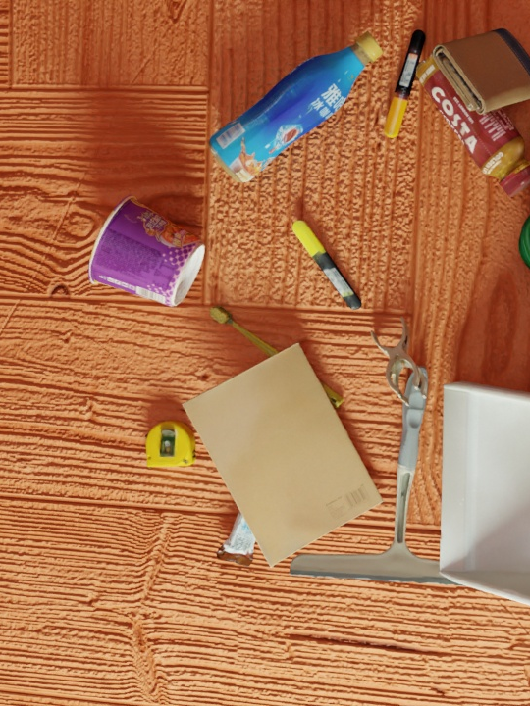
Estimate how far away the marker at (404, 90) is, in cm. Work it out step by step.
Edge pixels: (421, 30), (388, 138)
Actual size parallel to the image plane ≈ 12.7 cm
Apparent size = √((421 − 388)² + (138 − 30)²) = 113 px
Focal length ≈ 900 px
Depth = focal length × actual size / apparent size = 900 × 12.7 / 113 = 101.2 cm
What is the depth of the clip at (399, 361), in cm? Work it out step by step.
Edge pixels: (374, 330), (404, 405)
Actual size parallel to the image plane ≈ 9.2 cm
Apparent size = √((404 − 374)² + (405 − 330)²) = 81 px
Depth = focal length × actual size / apparent size = 900 × 9.2 / 81 = 102.2 cm
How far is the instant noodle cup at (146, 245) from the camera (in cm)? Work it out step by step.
Edge pixels: (98, 232), (195, 278)
Actual size parallel to the image plane ≈ 12.2 cm
Apparent size = √((195 − 98)² + (278 − 232)²) = 107 px
Depth = focal length × actual size / apparent size = 900 × 12.2 / 107 = 102.6 cm
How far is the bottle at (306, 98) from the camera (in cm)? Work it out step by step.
Edge pixels: (221, 166), (375, 42)
Actual size parallel to the image plane ≈ 22.2 cm
Apparent size = √((375 − 221)² + (166 − 42)²) = 198 px
Depth = focal length × actual size / apparent size = 900 × 22.2 / 198 = 100.9 cm
